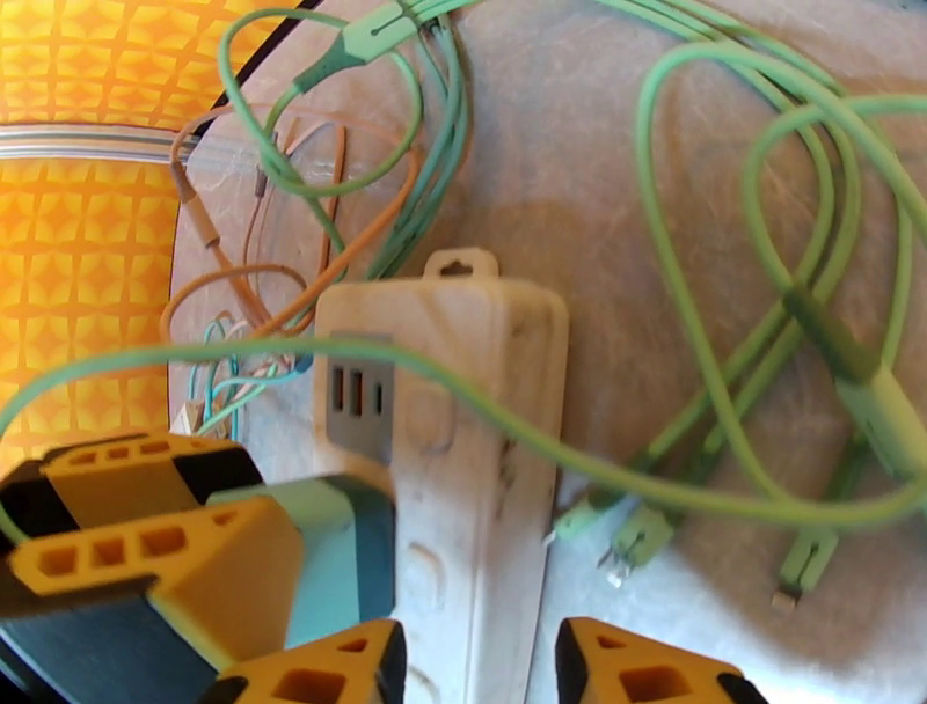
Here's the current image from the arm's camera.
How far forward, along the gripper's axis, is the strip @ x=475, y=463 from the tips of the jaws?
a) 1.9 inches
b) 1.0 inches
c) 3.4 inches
b)
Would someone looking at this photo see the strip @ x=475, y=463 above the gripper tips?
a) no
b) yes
b)
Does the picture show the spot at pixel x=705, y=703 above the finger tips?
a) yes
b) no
b)
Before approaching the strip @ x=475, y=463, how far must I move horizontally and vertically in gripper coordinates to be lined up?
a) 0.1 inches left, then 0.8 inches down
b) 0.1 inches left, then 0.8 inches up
b)
